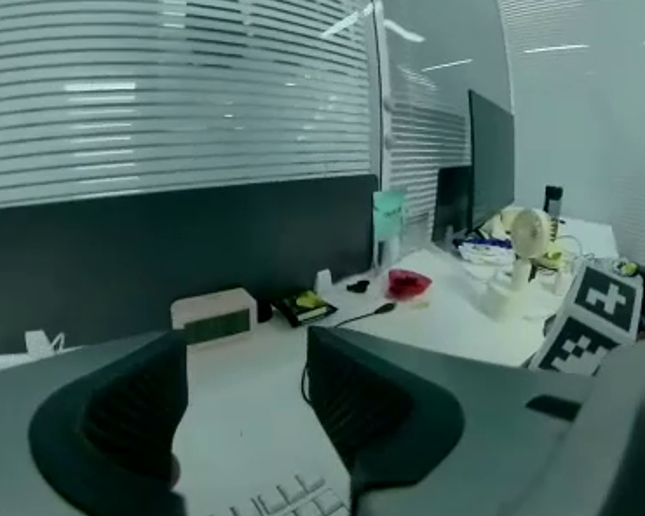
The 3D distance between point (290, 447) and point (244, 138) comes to 47.4 cm.
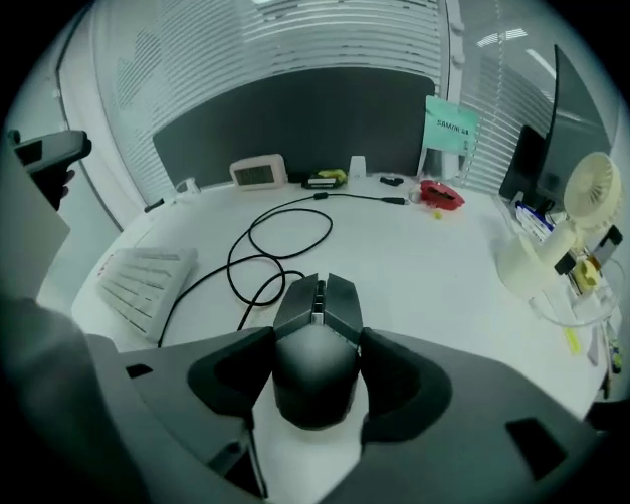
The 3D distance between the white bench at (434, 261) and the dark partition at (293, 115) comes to 40.7 cm.
